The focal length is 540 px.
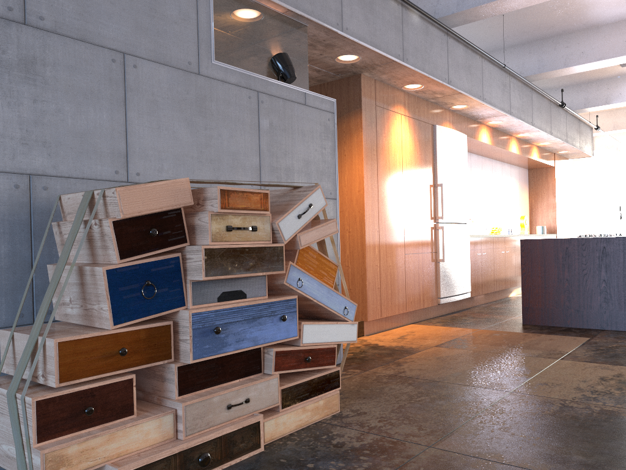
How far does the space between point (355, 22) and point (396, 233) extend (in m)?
2.33

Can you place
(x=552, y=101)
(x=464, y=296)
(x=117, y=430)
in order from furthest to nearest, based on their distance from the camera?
(x=552, y=101) > (x=464, y=296) > (x=117, y=430)

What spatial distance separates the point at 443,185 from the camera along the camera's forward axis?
693 cm

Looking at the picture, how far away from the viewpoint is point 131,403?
2.17 meters

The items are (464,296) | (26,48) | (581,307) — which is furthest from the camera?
(464,296)

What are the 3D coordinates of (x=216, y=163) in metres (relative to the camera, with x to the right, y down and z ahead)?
(-0.75, -0.53, 3.40)

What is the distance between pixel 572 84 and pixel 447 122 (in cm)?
494

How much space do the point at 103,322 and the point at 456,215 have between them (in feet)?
18.7

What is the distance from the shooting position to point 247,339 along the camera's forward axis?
2589 mm

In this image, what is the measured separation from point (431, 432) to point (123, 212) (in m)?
1.81

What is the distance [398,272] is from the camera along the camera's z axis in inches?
240

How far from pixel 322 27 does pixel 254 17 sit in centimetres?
72

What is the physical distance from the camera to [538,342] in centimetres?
504

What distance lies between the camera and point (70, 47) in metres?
2.68

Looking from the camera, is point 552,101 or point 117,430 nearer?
point 117,430

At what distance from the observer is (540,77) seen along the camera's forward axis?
8427mm

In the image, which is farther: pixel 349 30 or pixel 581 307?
pixel 581 307

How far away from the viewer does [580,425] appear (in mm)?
2793

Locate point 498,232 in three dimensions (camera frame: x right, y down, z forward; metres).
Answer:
(2.87, -0.25, 9.57)

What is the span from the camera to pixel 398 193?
20.1ft

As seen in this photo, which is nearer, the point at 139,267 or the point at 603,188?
the point at 139,267

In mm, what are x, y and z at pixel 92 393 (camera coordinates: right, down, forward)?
(-917, 551, 2040)

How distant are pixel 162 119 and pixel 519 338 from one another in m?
3.87
